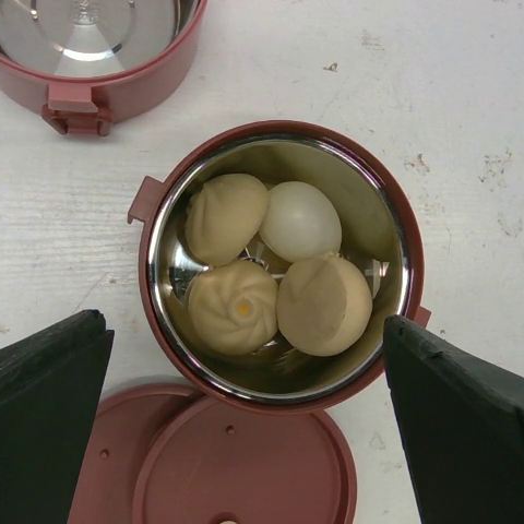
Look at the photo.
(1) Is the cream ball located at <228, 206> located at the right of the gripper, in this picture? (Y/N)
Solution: N
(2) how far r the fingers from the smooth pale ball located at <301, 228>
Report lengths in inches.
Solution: 5.6
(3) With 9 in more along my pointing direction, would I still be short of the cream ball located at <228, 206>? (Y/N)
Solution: N
